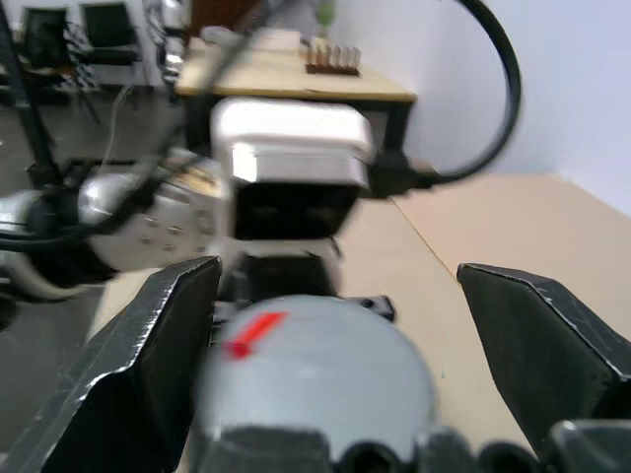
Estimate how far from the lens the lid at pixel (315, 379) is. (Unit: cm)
Approximately 7.7 cm
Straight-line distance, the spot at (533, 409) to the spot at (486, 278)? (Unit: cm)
Approximately 2.9 cm
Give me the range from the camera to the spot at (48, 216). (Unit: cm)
Approximately 20.9 cm
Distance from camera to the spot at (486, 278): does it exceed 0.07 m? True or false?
True
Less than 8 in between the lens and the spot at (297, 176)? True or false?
True
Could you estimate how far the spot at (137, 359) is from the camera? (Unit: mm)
Approximately 58 mm
